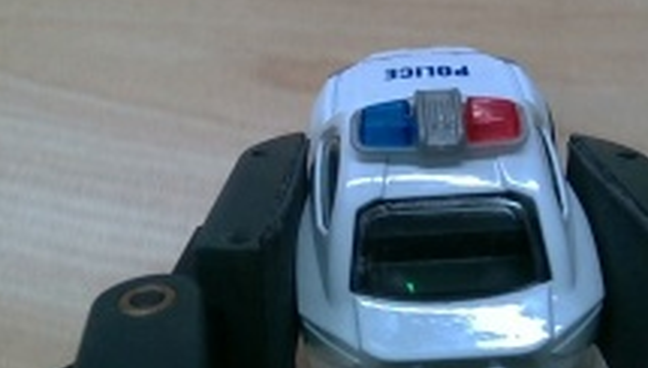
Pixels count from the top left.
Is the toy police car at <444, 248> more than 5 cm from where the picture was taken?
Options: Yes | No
Yes
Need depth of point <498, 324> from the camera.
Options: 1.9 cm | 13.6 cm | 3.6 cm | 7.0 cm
7.0 cm
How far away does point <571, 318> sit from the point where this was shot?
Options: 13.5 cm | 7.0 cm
7.0 cm
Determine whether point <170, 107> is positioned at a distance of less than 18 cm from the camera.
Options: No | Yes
Yes
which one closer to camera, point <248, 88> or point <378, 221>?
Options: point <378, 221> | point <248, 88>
point <378, 221>
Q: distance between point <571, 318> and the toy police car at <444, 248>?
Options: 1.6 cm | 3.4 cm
1.6 cm
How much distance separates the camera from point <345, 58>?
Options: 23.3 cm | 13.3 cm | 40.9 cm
13.3 cm
